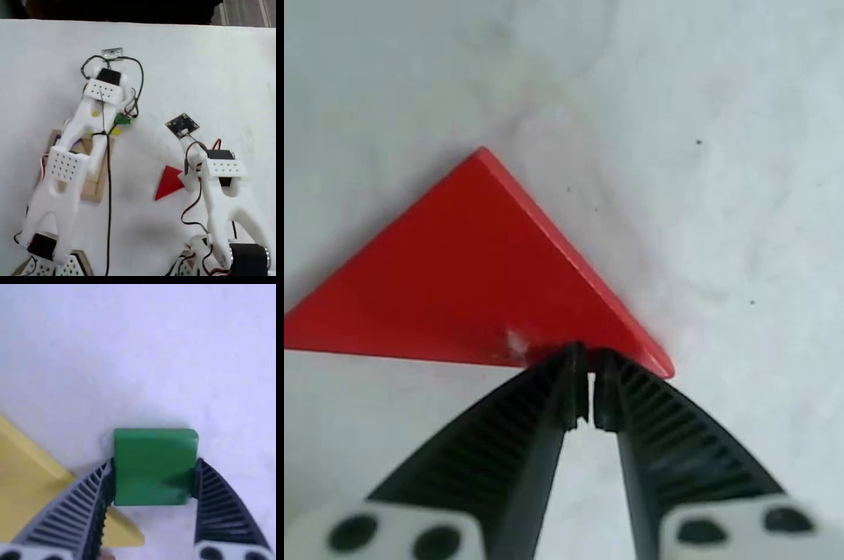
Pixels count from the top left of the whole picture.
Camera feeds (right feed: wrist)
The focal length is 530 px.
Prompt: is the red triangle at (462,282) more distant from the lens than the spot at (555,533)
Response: no

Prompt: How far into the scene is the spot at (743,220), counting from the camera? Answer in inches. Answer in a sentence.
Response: The spot at (743,220) appears at a camera distance of 4.7 in.

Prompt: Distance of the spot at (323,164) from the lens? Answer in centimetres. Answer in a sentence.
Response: The spot at (323,164) lies at roughly 11.7 cm from the camera.

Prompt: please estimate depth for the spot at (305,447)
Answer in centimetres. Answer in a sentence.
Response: The distance between the lens and the spot at (305,447) is 14.0 cm.

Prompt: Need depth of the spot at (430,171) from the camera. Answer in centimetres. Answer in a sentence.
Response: From the lens, the spot at (430,171) is about 11.7 cm away.

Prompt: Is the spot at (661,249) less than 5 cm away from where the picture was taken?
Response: no

